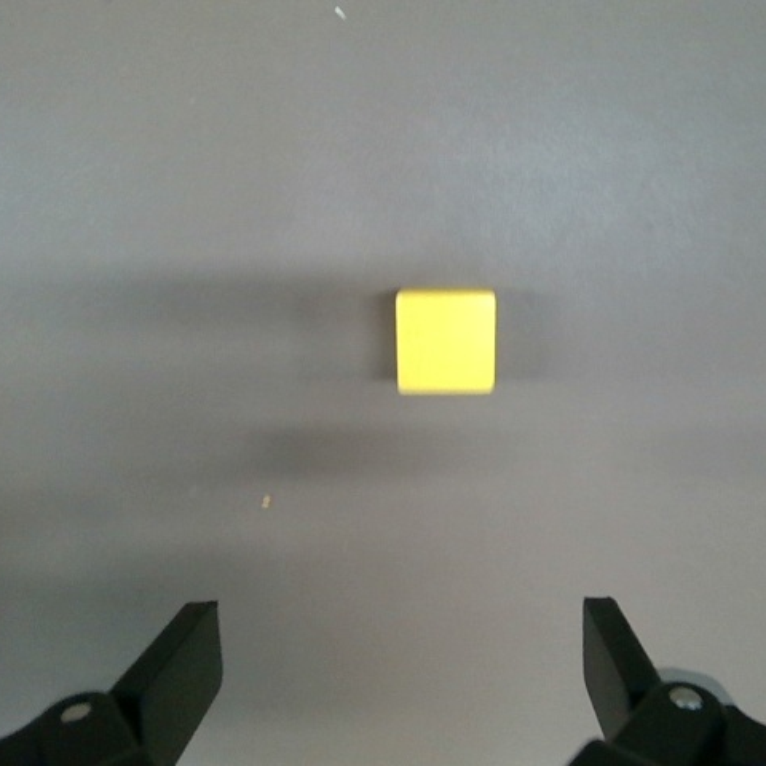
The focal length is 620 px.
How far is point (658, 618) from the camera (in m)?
0.392
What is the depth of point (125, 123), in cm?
32.4
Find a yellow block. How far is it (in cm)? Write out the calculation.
Position in the image: (444, 326)
Edge pixels: (446, 289), (446, 393)
Span in the image = 393 - 289 = 104 px
Physical span ≈ 5.1 cm
Distance from the camera = focal length × physical span / span in the image = 620 × 5.1 / 104 = 30.4 cm
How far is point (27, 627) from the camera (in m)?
0.393
